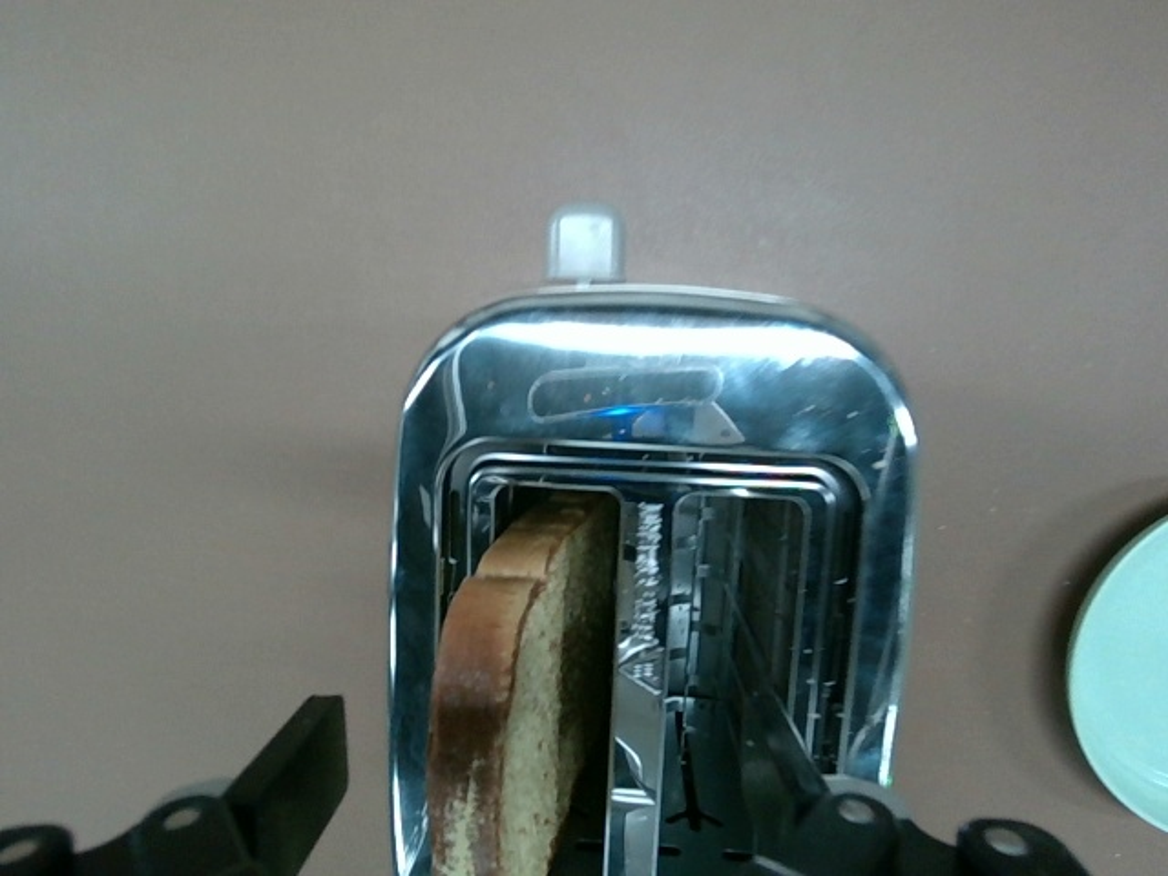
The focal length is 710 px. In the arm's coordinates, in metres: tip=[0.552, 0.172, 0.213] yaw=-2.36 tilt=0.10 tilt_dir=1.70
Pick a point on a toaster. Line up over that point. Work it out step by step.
Toaster: at (743, 427)
Going straight down, the gripper lands at: (560, 647)
Gap right in the image ≈ 0.051 m
Gap up in the image ≈ 0.060 m
Image right, in the arm's axes = (cos(yaw), sin(yaw)) = (cos(-2.36), sin(-2.36)) = (-0.710, -0.704)
Image up, in the arm's axes = (-sin(yaw), cos(yaw)) = (0.704, -0.710)
Move = gap right × image right + gap up × image up = 0.051 × (-0.710, -0.704) + 0.060 × (0.704, -0.710) = (0.006, -0.079) m
New position = tip + move = (0.552, 0.172) + (0.006, -0.079) = (0.558, 0.093) m
Length of the move = √(0.006² + (-0.079)²) = 0.079 m
Lined up before moving (within 0.02 m)? 0.079 ≥ 0.02, so no
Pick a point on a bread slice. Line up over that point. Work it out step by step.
Bread slice: at (524, 646)
Going straight down, the gripper lands at: (560, 647)
Gap right in the image ≈ -0.006 m
Gap up in the image ≈ 0.011 m
Image right, in the arm's axes = (cos(yaw), sin(yaw)) = (cos(-2.36), sin(-2.36)) = (-0.710, -0.704)
Image up, in the arm's axes = (-sin(yaw), cos(yaw)) = (0.704, -0.710)
Move = gap right × image right + gap up × image up = -0.006 × (-0.710, -0.704) + 0.011 × (0.704, -0.710) = (0.012, -0.004) m
New position = tip + move = (0.552, 0.172) + (0.012, -0.004) = (0.564, 0.168) m
Length of the move = √(0.012² + (-0.004)²) = 0.013 m
Lined up before moving (within 0.02 m)? 0.013 < 0.02, so yes
